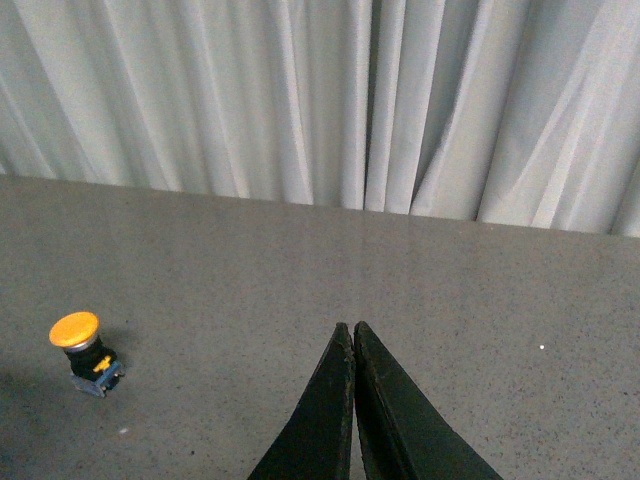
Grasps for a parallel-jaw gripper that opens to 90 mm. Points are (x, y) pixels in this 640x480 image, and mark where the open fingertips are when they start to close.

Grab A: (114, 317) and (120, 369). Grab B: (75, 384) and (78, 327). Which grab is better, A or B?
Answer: B

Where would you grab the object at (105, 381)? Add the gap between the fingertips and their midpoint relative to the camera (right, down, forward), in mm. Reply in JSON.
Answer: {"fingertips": [[48, 369], [119, 335]], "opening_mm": 59, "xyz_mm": [-209, 96, 352]}

